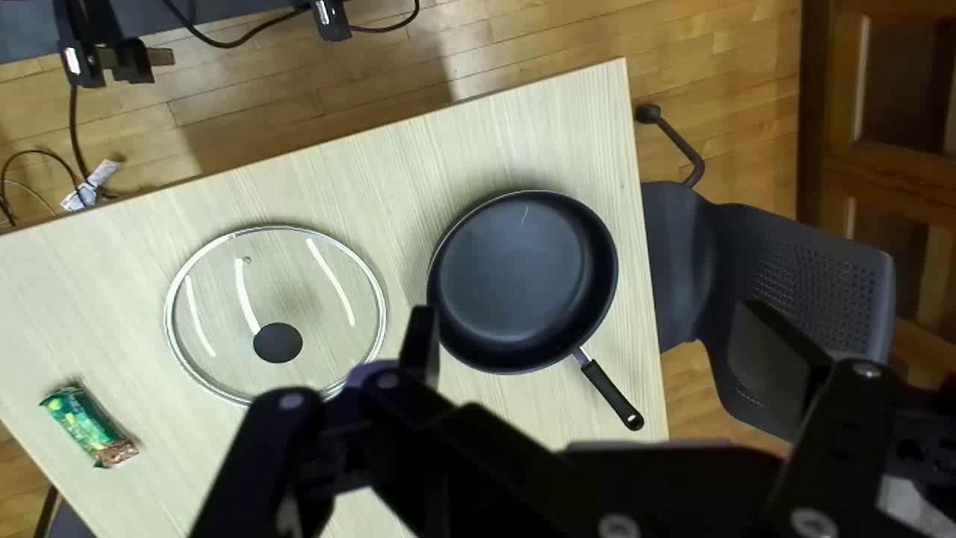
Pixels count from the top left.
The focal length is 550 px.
If you cut the photo in half but wanted to keep the green packet @ [68, 404], which half would you throw away, left or right?
(A) left
(B) right
Answer:
(B) right
Which direction, left or right, would you tug the green packet @ [68, 404] to get it farther from the middle of the image?
(A) right
(B) left
Answer:
(B) left
